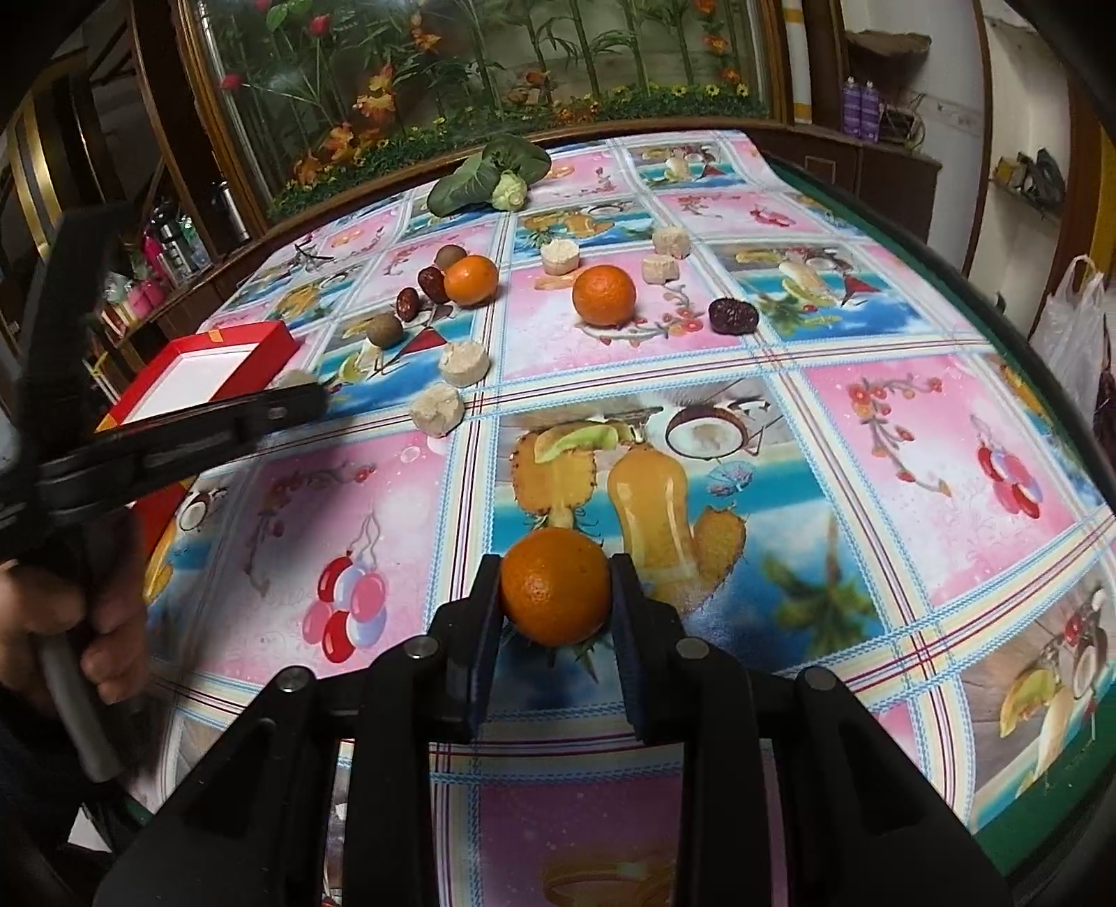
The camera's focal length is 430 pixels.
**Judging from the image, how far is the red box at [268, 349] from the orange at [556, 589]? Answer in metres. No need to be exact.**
It's about 0.28 metres.

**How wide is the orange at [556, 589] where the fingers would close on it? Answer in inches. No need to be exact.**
About 1 inch.

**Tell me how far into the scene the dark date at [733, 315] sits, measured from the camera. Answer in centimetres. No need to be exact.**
Approximately 19 centimetres.

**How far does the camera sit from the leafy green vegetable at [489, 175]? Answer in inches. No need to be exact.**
The leafy green vegetable at [489, 175] sits about 14 inches away.

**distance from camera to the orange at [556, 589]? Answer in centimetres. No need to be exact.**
Maybe 10 centimetres.

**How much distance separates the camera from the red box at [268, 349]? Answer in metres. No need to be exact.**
About 0.25 metres from the camera.

